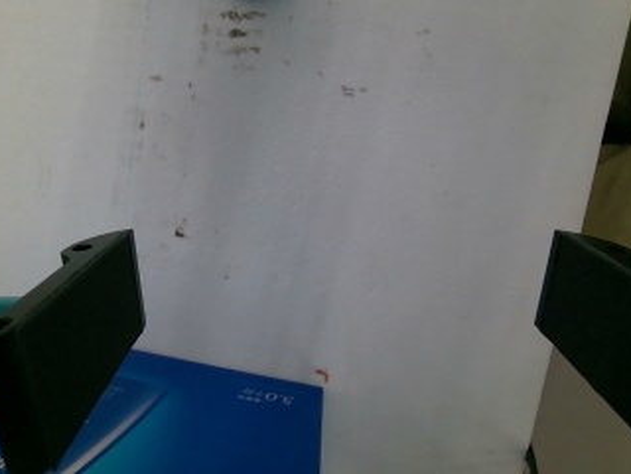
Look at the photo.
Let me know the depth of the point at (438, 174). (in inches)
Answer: Looks like 10.9 inches.
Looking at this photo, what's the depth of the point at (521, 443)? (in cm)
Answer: Looks like 29.2 centimetres.
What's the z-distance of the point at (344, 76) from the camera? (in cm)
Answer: Approximately 27.3 centimetres.
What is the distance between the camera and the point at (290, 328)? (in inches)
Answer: 11.4 inches from the camera.
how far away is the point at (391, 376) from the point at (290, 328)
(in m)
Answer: 0.075 metres or so.
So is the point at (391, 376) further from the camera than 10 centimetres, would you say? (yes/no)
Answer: Yes.
